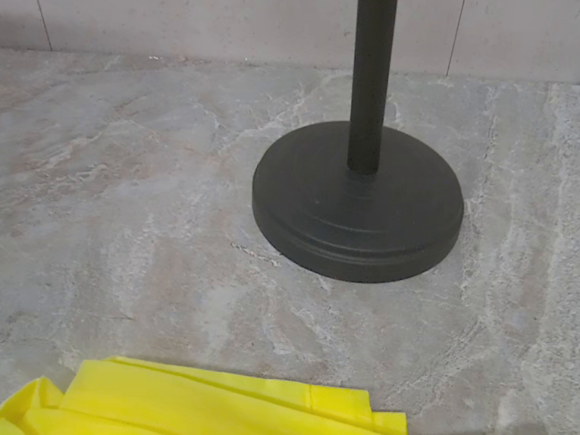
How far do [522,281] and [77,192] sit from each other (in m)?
0.236

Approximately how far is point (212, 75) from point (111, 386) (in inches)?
9.90

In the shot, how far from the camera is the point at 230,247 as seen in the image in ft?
0.852

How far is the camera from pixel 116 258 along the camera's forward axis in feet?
0.830

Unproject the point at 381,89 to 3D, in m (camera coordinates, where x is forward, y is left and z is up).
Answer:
(0.245, -0.044, 0.053)

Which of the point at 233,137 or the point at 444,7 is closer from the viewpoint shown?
the point at 233,137

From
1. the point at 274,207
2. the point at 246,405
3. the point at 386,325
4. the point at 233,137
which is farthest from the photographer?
the point at 233,137

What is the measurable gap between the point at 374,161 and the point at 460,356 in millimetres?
107

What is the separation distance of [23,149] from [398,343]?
0.236 m

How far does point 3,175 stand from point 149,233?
93 millimetres

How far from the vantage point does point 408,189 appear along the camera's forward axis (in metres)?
0.272

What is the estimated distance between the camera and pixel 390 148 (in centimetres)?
29.6

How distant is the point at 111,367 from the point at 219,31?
0.940ft

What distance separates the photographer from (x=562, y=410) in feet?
0.631

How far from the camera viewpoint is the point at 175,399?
18.7 cm

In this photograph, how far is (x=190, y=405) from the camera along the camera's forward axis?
18.5 cm

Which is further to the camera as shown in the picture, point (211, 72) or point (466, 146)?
point (211, 72)

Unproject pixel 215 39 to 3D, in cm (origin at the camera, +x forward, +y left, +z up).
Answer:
(42.3, 5.3, 12.1)

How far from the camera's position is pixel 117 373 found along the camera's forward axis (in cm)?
19.6

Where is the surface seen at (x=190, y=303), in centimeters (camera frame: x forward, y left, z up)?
(23.2, 4.4, -3.7)

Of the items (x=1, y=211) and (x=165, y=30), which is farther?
(x=165, y=30)

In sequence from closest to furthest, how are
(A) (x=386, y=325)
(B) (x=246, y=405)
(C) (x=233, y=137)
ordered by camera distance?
(B) (x=246, y=405) → (A) (x=386, y=325) → (C) (x=233, y=137)

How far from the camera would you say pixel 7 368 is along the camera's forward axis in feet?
0.675
